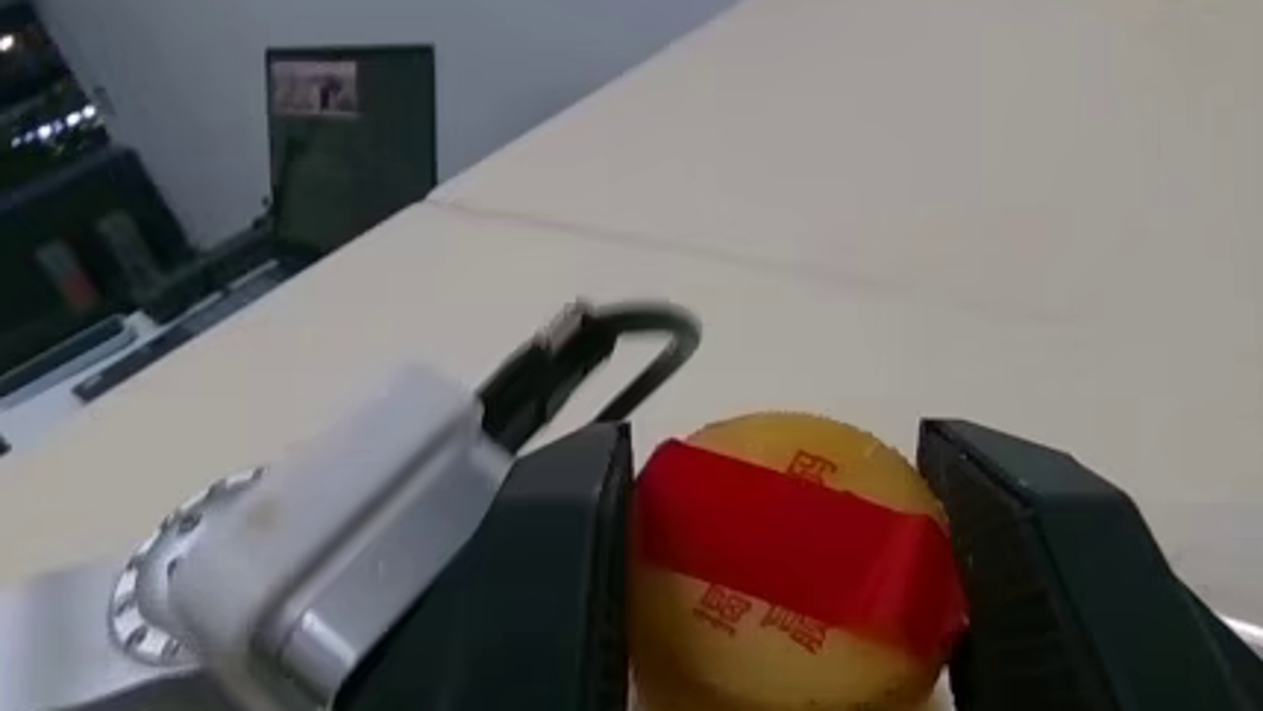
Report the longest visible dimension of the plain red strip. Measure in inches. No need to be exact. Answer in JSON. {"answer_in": 1}
